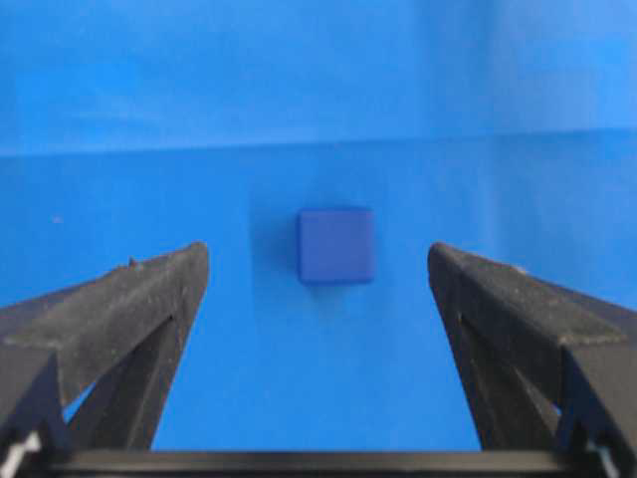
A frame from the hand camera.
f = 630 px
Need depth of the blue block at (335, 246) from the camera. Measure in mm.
335 mm

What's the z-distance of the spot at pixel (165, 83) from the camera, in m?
0.374 m

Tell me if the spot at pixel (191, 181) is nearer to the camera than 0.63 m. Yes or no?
yes

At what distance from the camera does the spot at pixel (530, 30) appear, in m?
0.373 m

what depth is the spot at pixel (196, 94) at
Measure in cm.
37.4 cm

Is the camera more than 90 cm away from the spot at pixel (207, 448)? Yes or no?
no

